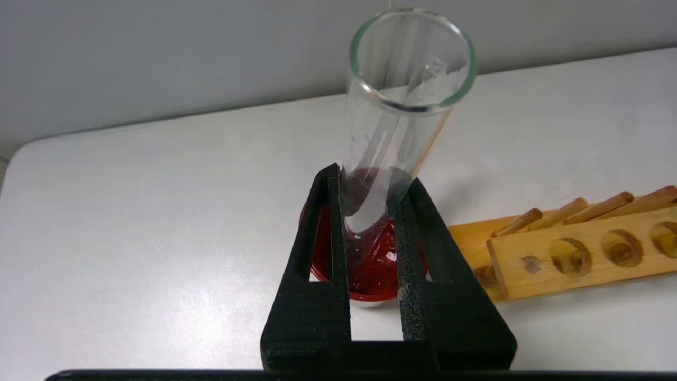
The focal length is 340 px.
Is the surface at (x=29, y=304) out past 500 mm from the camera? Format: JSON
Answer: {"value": false}
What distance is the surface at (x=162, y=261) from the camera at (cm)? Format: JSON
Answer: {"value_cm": 28.9}
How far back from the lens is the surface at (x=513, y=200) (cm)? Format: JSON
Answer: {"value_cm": 29.4}
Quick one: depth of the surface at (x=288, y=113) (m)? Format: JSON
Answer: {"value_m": 0.342}
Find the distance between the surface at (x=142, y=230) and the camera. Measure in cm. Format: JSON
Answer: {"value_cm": 30.1}
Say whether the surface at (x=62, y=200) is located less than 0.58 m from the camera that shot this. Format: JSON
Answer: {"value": true}
